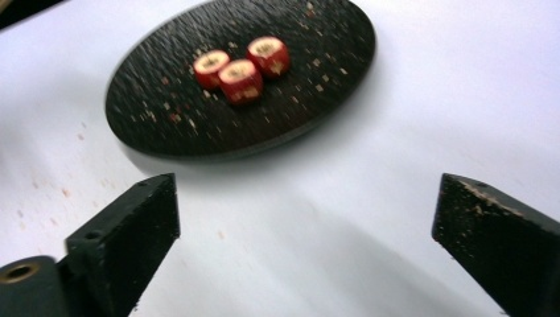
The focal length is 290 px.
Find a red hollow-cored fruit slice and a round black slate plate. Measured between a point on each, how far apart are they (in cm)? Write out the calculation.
Red hollow-cored fruit slice: at (239, 75), depth ≈ 19.2 cm
Round black slate plate: at (172, 119), depth ≈ 20.4 cm
Offset in the image plane ≈ 5.7 cm
Depth offset = 20.4 - 19.2 = 1.2 cm
Distance = √(offset in the image plane² + depth offset²) = √(5.7² + 1.2²) = 5.8 cm
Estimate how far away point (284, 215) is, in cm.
15.7
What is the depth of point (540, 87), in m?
0.17
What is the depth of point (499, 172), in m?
0.15
